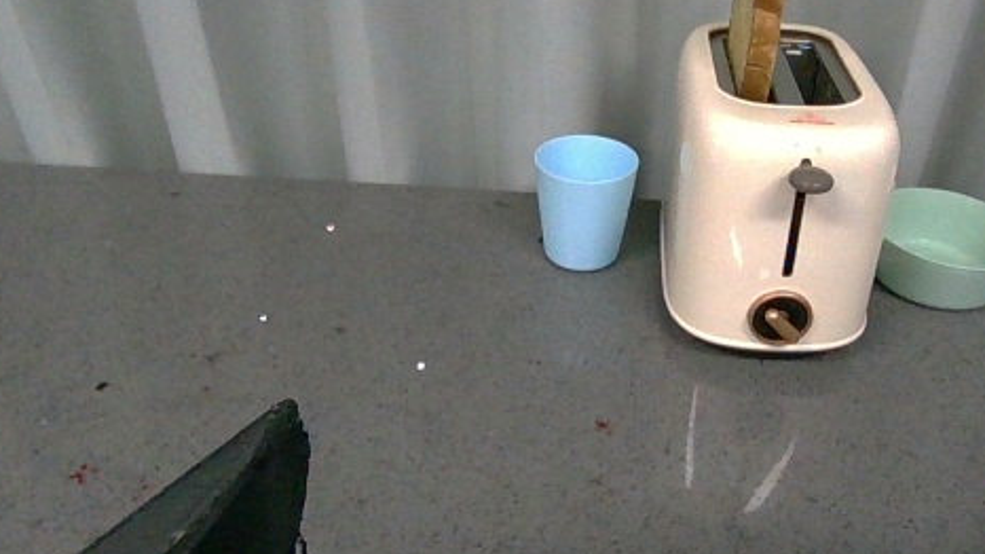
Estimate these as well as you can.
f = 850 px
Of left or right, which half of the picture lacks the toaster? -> Left.
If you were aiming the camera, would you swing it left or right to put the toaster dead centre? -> Right.
